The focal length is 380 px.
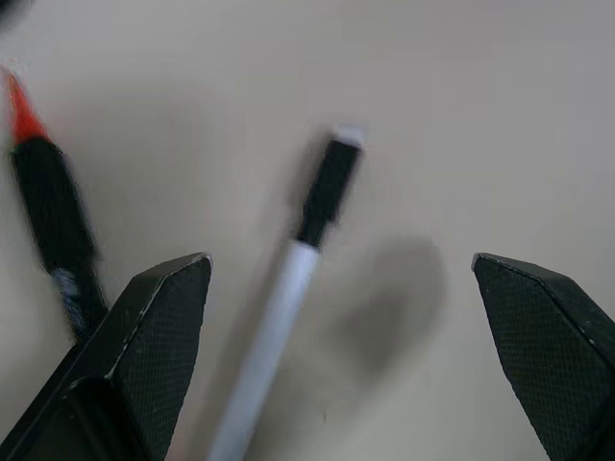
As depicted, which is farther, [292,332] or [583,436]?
[292,332]

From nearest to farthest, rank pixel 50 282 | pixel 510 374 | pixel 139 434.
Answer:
pixel 139 434
pixel 510 374
pixel 50 282

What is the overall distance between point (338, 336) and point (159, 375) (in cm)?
5.6

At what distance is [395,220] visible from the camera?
115 mm

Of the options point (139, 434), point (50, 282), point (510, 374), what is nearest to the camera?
point (139, 434)

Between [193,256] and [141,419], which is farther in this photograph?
[193,256]

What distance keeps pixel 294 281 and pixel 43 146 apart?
0.278 ft

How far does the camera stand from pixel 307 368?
109mm

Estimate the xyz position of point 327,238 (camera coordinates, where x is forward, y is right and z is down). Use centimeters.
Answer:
(11.4, 0.6, 0.2)

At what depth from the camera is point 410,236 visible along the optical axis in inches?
4.49

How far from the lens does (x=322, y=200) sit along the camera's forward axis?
4.40 inches

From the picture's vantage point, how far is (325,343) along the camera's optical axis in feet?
0.361

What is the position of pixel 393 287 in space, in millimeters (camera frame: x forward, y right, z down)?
(112, 25, 16)

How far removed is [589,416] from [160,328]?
7.3cm

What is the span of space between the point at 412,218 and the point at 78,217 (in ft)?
0.325

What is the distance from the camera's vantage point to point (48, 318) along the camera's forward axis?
10.8cm

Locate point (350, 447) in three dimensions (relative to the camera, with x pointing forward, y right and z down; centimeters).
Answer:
(10.6, 1.2, 6.0)

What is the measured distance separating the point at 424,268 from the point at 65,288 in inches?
4.03

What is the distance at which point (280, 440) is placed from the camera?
0.106 metres

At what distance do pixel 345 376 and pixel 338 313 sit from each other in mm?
18

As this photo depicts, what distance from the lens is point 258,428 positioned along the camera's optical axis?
0.347 feet

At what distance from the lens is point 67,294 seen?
0.105m

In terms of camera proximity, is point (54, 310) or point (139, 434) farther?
point (54, 310)
